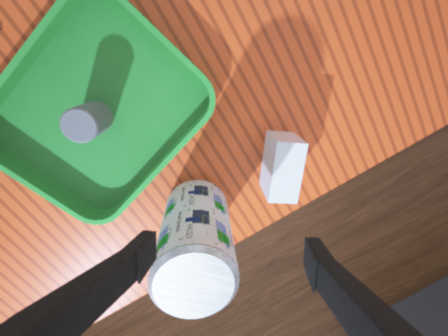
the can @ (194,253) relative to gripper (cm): 2.6 left, 1.8 down, 2.5 forward
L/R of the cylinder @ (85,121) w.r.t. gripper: left
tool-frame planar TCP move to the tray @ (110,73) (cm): 11.7 left, 11.3 up
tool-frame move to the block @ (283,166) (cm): 4.2 right, 2.7 up, 10.7 forward
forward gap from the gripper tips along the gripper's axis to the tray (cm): 11.0
